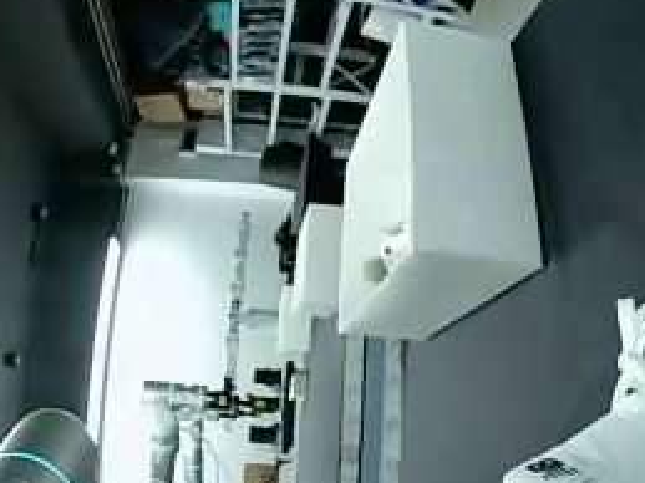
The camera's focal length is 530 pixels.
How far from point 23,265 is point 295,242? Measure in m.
~2.620 metres
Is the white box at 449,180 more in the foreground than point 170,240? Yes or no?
Yes.
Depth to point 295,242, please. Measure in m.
That's 4.338 metres.
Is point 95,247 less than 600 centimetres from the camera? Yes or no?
Yes.
